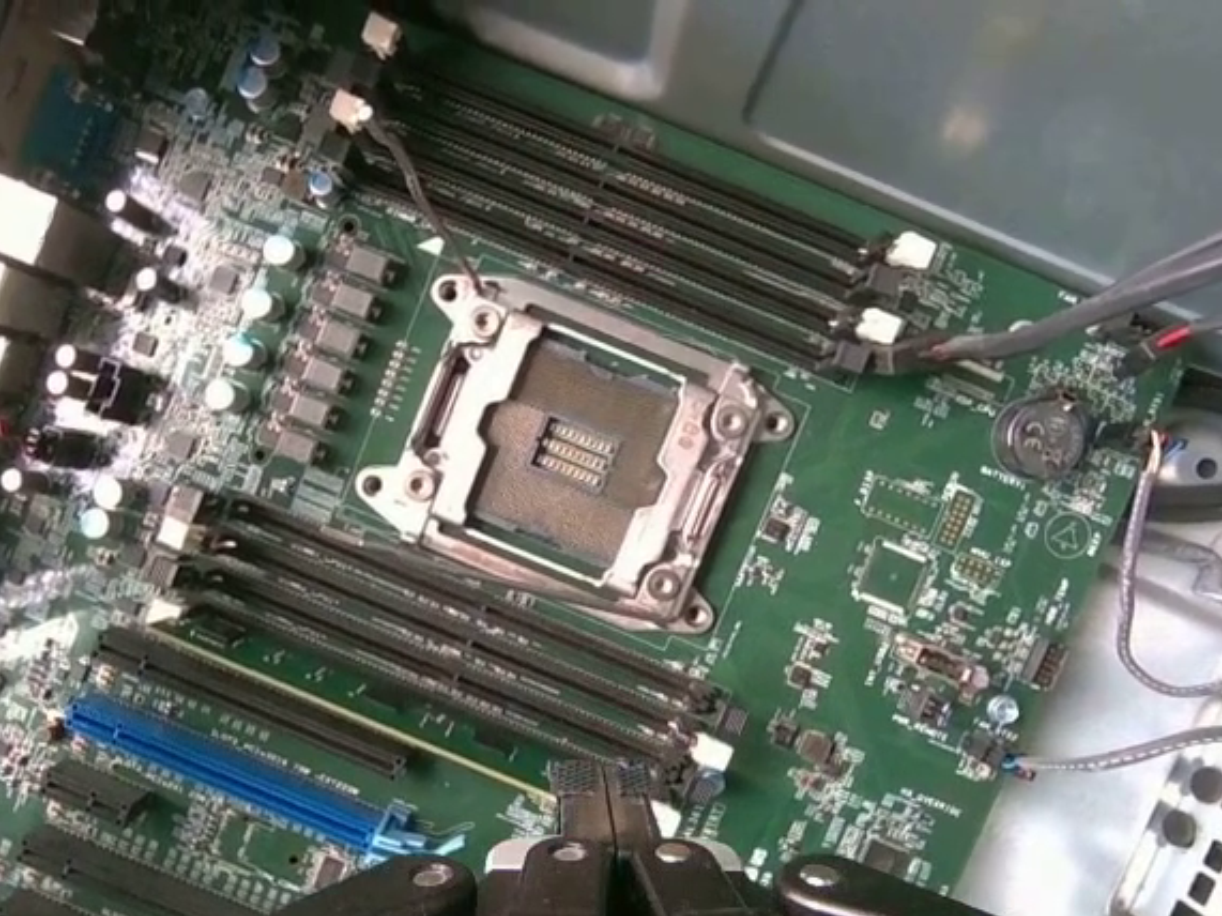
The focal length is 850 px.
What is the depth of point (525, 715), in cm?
22.7
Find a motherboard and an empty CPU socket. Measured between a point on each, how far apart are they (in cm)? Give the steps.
Motherboard: pixel (904, 536), depth: about 22.6 cm
Empty CPU socket: pixel (561, 450), depth: about 22.4 cm
Offset across the image: about 9.5 cm
Depth offset = 22.6 - 22.4 = 0.2 cm
Total distance = sqrt(offset across the image^2 + depth offset^2) = sqrt(9.5^2 + 0.2^2) = 9.5 cm
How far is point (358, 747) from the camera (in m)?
0.222
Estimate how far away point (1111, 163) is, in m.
0.171
